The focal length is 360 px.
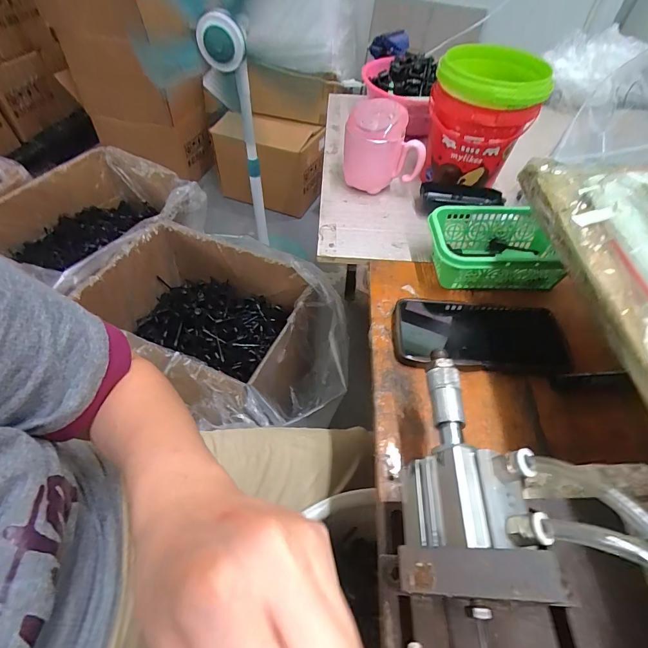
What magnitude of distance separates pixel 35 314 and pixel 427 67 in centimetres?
62.8

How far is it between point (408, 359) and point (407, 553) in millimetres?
191

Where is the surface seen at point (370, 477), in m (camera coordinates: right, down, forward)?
(0.059, 0.196, 0.462)

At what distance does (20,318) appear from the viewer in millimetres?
205

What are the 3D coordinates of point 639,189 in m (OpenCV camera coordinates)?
(0.241, -0.103, 0.277)

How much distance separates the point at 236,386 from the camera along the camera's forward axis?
631 millimetres

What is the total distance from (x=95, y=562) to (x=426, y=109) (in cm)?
67.5

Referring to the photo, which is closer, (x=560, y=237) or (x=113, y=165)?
(x=560, y=237)

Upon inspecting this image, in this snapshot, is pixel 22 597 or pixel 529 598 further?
pixel 22 597

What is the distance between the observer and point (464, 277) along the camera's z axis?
0.398m

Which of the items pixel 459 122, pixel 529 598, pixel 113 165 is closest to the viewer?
pixel 529 598

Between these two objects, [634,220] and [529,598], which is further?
[634,220]

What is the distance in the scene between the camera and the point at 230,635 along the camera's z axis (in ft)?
0.338

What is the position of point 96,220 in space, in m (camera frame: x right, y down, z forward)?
(-0.685, -0.312, 1.093)

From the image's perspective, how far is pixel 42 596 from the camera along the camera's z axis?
201 mm

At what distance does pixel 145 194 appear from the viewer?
1.152 m

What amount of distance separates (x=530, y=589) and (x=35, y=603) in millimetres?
253

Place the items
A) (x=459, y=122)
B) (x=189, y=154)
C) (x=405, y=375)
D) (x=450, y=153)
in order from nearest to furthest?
(x=405, y=375) < (x=459, y=122) < (x=450, y=153) < (x=189, y=154)

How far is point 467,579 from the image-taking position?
0.168 meters

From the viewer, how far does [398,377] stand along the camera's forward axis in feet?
1.131

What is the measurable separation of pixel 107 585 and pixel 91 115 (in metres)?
1.934

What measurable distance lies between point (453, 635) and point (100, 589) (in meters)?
0.267

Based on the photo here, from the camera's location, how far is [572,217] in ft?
0.904
